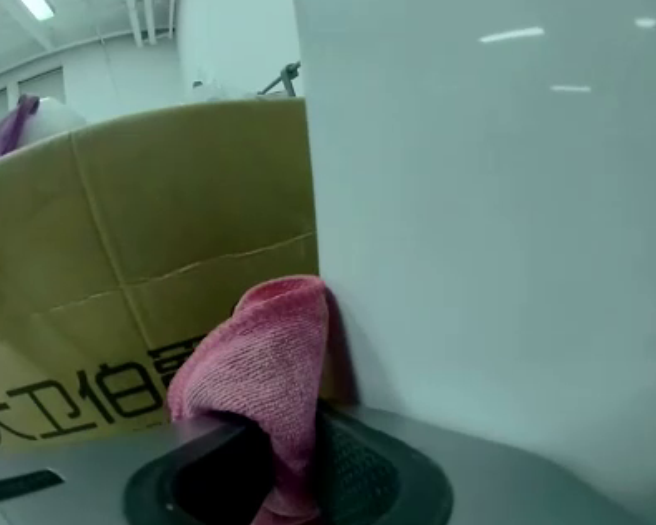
Pixel x=176, y=354 is how far from the camera in mm? Leave out the unit.
Answer: 202
The crumpled pink microfibre cloth located at x=264, y=354 is how far from the camera in mm? Leave out the unit.
Answer: 83
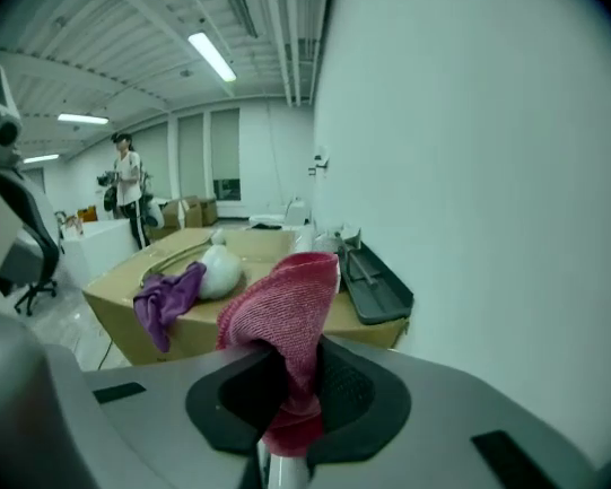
Pixel x=282, y=113 is how far from the camera in mm? Leave out the unit.
Answer: 3124
Pixel x=179, y=178 is how far from the camera in mm? Leave out the unit.
Answer: 3398
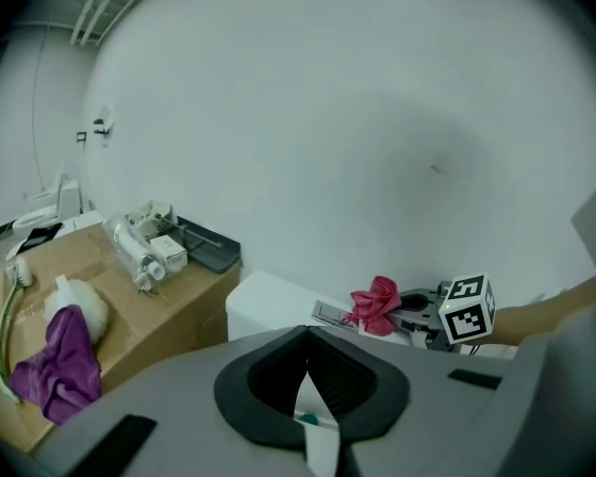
The tank located at x=274, y=301 is how far from the camera in mm? Leave out the unit.
Answer: 276
Pixel x=264, y=188 is how far from the camera in mm? Leave out the unit.
Answer: 398
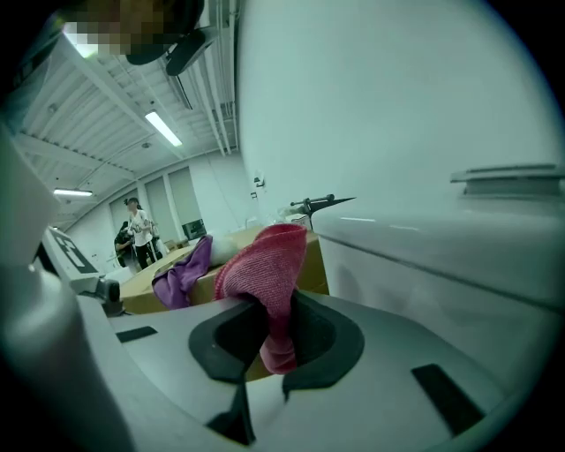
Pixel x=201, y=221 is how far from the camera in mm? Leave out the unit.
Answer: 3512
The pink cloth located at x=265, y=265 is how far from the camera in mm? Leave out the unit.
Answer: 90
